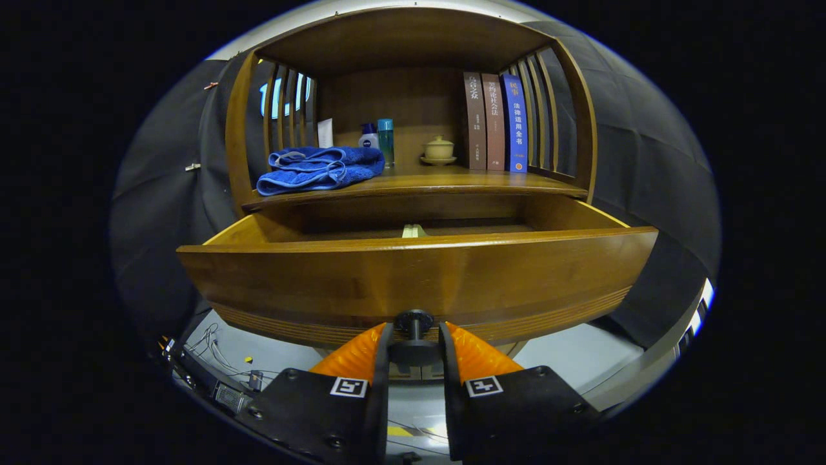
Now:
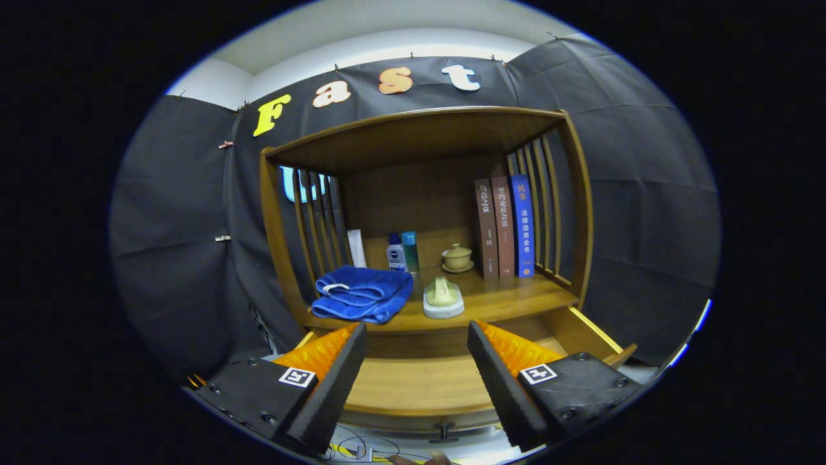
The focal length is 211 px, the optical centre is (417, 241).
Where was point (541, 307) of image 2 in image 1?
[543, 187]
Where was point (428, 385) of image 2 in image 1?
hidden
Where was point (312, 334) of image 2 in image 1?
[250, 216]
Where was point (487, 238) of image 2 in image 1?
[475, 123]
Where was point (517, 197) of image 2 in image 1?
[509, 92]
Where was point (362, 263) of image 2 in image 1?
hidden
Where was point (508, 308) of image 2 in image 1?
[502, 182]
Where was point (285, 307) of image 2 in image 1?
hidden
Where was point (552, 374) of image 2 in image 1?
on the gripper
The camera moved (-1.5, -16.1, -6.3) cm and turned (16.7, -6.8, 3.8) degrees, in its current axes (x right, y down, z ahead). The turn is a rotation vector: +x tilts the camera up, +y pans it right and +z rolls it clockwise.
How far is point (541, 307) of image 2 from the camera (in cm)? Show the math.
In image 1: (543, 187)
Lens distortion: too large to triangulate
Estimated depth ≈ 30.9 cm
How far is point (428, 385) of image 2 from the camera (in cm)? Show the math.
In image 1: hidden, so can't triangulate
Estimated depth ≈ 29.4 cm
